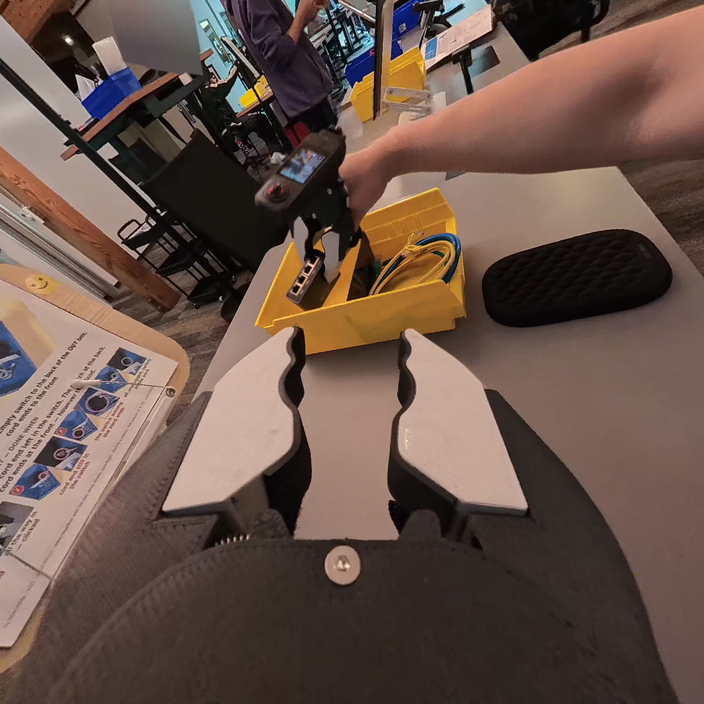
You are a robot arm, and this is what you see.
Input: Of the spot at (146, 161) and the spot at (265, 345), which has the smaller depth? Tell me briefly.
Output: The spot at (265, 345).
Input: which is deeper the spot at (665, 332) or the spot at (496, 455)
Tell me briefly.
Output: I'd go with the spot at (665, 332).
Input: What's the straight distance from the spot at (361, 479) over to the spot at (146, 161), in millimetres? Tell me briefly.
Output: Straight line: 2903mm.
Input: What's the camera's distance to the spot at (607, 222), in millimetres? Tell me briefly.
Output: Roughly 413mm from the viewpoint.
